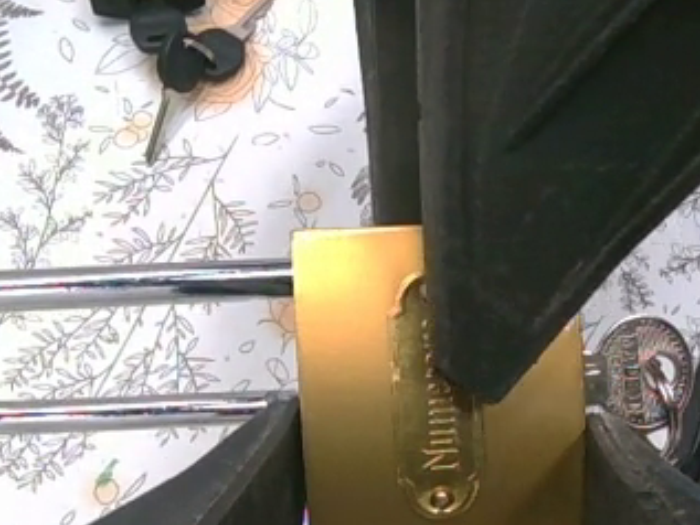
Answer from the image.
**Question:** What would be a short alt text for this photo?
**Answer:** Black gripper at a brass padlock

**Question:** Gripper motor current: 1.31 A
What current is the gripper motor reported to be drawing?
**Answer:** 1.31 A

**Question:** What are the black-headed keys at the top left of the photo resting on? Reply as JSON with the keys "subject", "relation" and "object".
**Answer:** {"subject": "black-headed keys", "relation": "on", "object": "white surface with a plant pattern"}

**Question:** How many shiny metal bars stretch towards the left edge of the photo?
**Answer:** Two

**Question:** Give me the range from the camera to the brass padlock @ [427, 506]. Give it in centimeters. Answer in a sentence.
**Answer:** It's roughly 13.3cm from the lens.

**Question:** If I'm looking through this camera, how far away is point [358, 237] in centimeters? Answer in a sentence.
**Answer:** The depth is 13.5cm.

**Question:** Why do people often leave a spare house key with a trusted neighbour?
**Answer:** So they can still get in if they lose their own key or get locked out.

